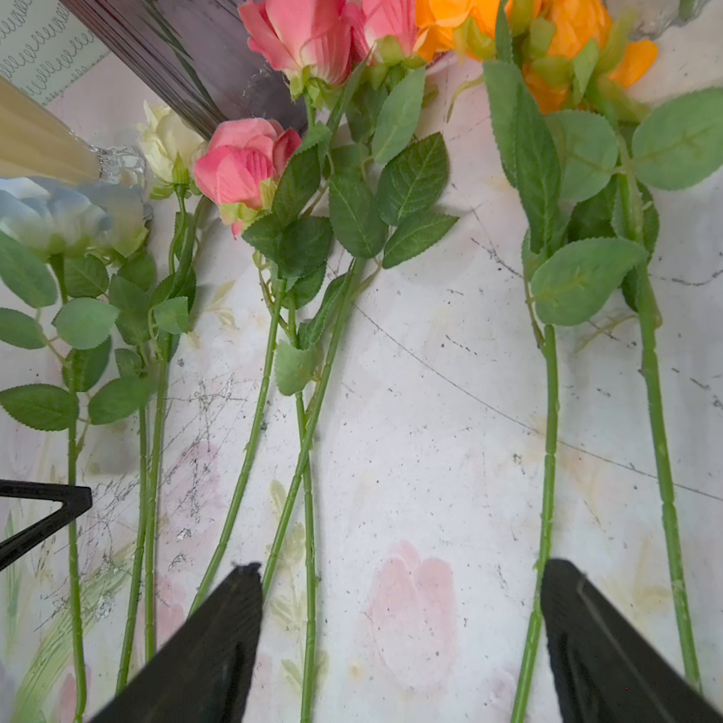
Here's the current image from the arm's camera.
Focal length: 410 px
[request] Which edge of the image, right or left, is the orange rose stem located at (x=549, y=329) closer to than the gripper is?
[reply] right
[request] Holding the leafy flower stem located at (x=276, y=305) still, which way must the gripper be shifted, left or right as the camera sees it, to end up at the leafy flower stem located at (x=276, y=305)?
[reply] left
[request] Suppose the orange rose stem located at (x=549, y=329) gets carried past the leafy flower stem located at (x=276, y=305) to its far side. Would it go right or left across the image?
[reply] left
